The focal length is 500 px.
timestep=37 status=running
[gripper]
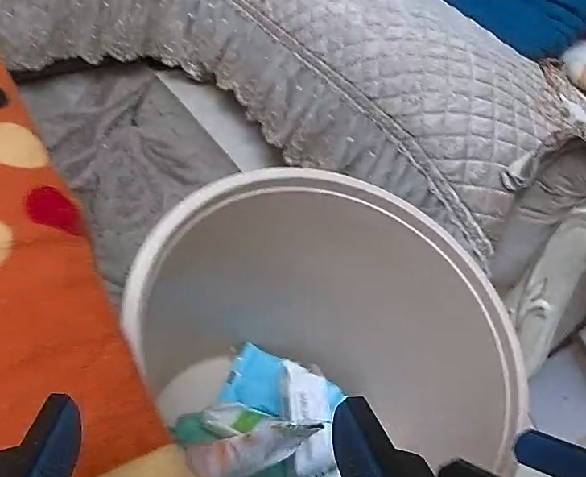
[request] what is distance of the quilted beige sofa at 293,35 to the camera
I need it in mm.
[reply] 828 mm
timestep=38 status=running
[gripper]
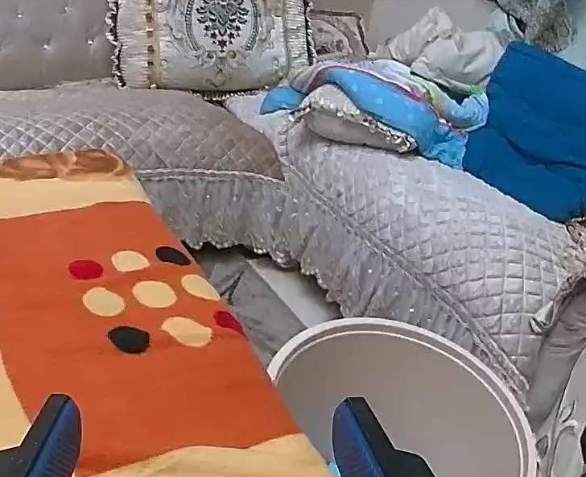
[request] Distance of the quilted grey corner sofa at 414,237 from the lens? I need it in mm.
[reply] 940 mm
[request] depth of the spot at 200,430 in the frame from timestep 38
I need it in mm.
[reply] 266 mm
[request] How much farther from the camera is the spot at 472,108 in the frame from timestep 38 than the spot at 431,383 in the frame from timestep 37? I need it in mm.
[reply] 851 mm
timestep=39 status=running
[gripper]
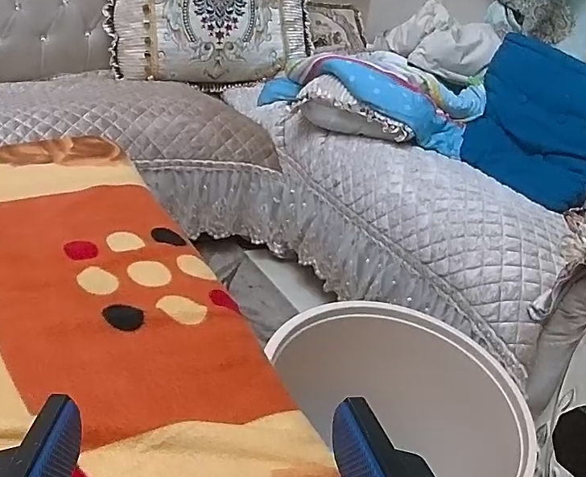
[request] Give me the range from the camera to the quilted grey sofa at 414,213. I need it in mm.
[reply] 943 mm
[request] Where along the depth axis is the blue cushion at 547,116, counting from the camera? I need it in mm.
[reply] 1091 mm
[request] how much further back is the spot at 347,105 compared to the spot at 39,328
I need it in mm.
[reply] 861 mm
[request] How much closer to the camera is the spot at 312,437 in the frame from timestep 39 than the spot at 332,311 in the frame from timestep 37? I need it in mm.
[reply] 176 mm
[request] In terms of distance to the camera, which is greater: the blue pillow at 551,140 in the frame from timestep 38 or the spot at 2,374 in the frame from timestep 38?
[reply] The blue pillow at 551,140 in the frame from timestep 38
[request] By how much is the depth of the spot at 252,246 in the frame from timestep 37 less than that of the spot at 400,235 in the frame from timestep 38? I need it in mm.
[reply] 597 mm
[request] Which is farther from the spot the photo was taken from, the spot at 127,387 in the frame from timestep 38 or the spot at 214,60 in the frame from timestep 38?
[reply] The spot at 214,60 in the frame from timestep 38
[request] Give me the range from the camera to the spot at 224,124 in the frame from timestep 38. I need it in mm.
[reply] 1280 mm
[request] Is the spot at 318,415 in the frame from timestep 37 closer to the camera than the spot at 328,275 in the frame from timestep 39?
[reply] Yes
